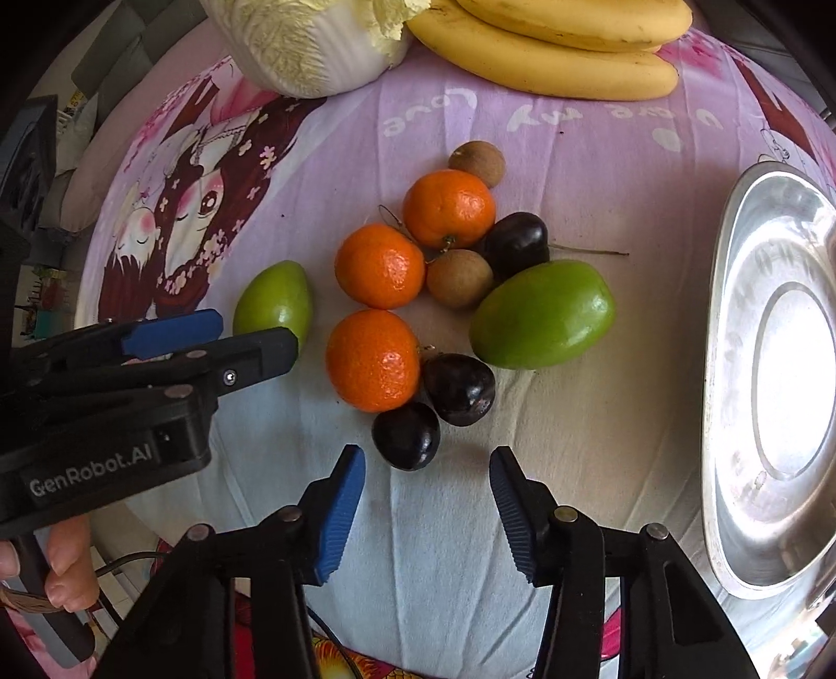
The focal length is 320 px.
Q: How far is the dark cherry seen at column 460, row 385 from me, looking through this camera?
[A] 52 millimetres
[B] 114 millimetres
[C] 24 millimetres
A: B
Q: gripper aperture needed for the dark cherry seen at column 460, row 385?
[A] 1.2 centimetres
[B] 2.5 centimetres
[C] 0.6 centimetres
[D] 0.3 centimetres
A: B
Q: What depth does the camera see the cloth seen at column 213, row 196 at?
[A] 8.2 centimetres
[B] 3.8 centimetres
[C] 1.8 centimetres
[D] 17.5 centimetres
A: D
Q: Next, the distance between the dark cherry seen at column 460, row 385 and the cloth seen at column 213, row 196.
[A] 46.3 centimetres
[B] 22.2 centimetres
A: B
